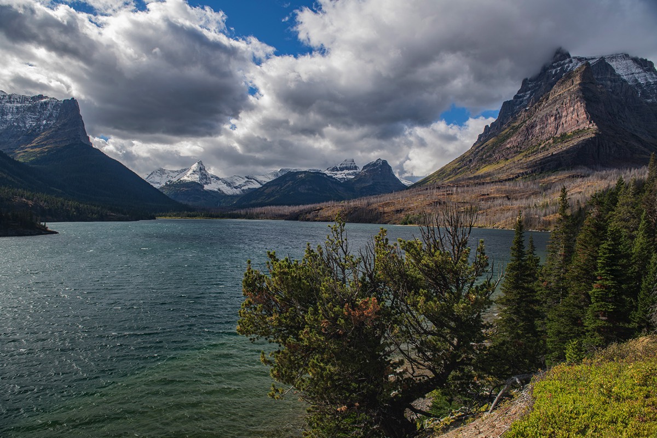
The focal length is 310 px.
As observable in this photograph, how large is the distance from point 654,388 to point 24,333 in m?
55.2

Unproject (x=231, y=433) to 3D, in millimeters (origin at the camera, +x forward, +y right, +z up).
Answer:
(22562, -6956, -15468)

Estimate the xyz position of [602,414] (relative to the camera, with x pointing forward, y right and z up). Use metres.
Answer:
(12.20, 10.67, -7.60)

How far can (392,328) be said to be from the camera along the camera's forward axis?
18.7 meters

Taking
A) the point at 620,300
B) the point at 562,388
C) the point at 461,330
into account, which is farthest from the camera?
the point at 620,300

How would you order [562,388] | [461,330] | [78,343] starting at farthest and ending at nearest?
[78,343] → [461,330] → [562,388]

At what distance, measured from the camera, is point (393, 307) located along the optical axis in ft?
66.4

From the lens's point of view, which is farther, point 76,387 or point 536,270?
point 536,270

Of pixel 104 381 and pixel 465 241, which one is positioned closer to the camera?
pixel 465 241

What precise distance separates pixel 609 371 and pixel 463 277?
7.71 metres

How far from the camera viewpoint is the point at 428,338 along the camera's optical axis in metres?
19.9

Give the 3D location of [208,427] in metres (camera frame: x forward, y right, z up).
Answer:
(22.94, -8.75, -15.28)

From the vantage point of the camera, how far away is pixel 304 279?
1941 centimetres

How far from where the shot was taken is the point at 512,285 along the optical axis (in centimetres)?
3372

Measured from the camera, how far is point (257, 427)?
23.4m

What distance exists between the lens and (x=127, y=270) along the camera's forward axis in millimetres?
73375

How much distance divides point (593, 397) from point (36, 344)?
48388mm

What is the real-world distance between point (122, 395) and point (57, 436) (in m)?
4.92

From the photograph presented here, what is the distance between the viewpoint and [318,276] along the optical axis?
772 inches

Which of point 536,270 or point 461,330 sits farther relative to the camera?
point 536,270

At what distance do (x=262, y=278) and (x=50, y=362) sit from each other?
27.0 m

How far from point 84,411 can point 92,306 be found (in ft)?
93.4

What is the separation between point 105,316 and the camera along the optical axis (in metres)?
43.2
